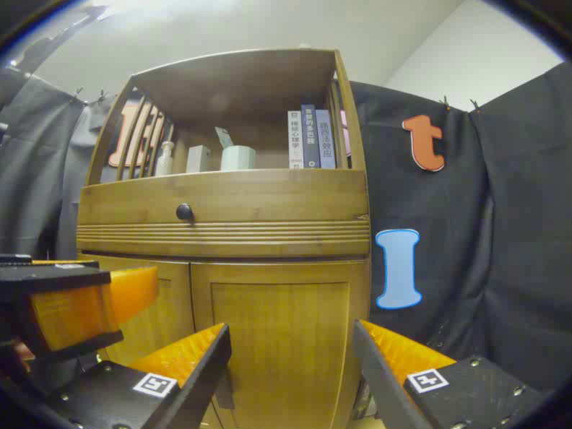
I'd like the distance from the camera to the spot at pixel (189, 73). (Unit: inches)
19 in
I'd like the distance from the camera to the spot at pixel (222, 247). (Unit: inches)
13 in
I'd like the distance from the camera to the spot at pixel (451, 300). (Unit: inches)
29 in
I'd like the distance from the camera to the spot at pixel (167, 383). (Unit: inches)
2 in
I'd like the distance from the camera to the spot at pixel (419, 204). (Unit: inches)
31 in
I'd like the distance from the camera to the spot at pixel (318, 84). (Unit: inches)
22 in
